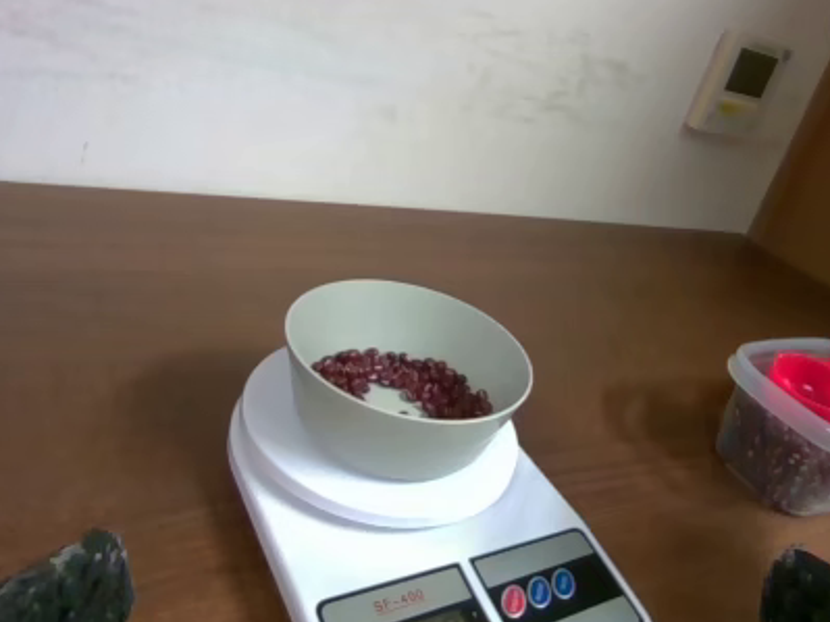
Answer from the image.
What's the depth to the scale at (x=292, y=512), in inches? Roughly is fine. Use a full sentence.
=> The scale at (x=292, y=512) appears at a camera distance of 11 in.
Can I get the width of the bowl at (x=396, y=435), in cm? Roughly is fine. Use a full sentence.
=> The bowl at (x=396, y=435) is roughly 11 cm across.
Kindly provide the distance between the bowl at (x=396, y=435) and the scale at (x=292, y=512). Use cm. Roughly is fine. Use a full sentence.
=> The straight-line distance between the bowl at (x=396, y=435) and the scale at (x=292, y=512) is 6 cm.
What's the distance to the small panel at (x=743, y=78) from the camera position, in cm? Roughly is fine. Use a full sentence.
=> From where the picture was taken, the small panel at (x=743, y=78) is about 87 cm away.
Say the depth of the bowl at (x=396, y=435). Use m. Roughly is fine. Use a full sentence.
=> The bowl at (x=396, y=435) appears at a camera distance of 0.28 m.
